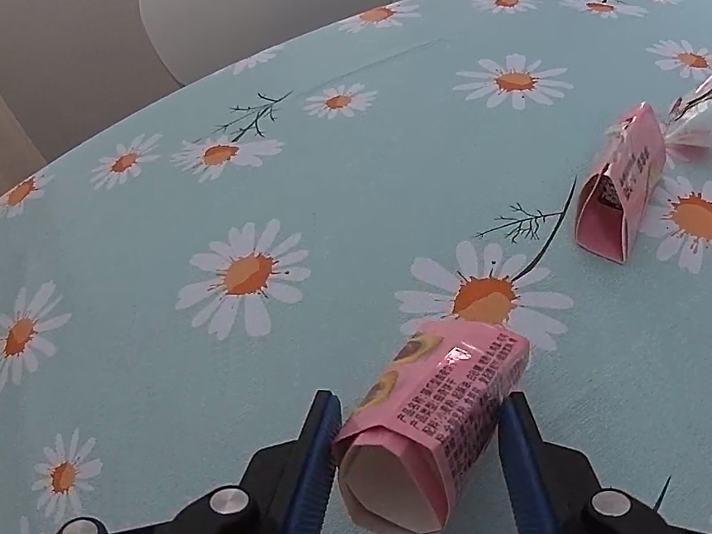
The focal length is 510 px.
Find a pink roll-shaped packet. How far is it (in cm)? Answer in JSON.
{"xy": [406, 452], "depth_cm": 9.8}
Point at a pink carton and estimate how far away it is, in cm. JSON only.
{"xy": [613, 198], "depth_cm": 17.8}
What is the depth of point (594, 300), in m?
0.180
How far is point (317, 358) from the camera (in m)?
0.177
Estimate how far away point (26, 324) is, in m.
0.204
